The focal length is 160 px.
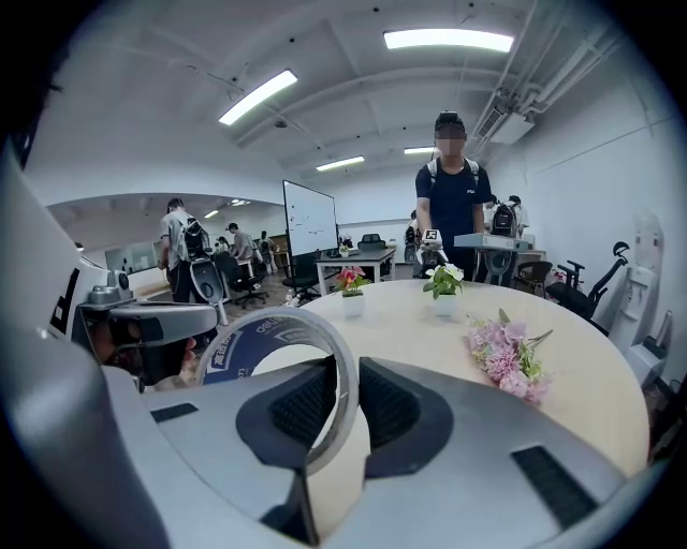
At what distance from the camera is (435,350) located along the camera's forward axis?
1.007 feet

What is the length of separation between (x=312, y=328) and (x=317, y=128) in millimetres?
4324

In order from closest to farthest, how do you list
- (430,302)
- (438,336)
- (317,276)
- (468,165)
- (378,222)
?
1. (438,336)
2. (430,302)
3. (468,165)
4. (317,276)
5. (378,222)

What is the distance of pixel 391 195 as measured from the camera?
4.469 metres

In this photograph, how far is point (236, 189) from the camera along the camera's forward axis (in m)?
2.959

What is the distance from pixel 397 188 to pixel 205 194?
4814 millimetres

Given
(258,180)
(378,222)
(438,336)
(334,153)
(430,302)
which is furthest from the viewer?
(378,222)

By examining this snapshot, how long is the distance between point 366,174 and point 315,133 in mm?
2100

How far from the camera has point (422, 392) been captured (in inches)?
2.12

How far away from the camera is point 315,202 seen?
2.241 metres

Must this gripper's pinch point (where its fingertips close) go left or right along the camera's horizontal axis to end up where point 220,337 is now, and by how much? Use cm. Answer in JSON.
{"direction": "left", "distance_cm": 8.6}

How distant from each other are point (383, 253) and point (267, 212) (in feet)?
13.862

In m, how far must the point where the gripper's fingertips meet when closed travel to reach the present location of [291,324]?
0.038

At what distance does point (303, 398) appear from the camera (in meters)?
0.069

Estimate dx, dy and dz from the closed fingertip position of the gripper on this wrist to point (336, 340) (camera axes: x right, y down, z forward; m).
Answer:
(0.001, -0.014, -0.009)

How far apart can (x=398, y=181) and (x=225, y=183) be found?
14.770ft

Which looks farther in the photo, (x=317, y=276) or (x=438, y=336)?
(x=317, y=276)

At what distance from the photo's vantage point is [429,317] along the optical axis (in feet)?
1.449

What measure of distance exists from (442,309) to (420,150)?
4.126 meters

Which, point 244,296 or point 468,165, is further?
point 244,296

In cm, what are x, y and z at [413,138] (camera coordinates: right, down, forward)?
(169.2, -348.6, 317.0)

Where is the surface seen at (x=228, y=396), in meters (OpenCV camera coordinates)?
(-0.046, 0.046, 0.046)

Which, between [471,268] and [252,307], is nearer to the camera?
[471,268]

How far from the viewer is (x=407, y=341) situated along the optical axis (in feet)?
1.159

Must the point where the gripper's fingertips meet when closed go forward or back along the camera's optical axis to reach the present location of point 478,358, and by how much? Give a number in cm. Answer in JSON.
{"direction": "forward", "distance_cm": 13.4}

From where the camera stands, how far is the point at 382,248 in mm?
2923

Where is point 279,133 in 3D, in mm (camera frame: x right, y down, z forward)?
(-1465, -3175, 2731)
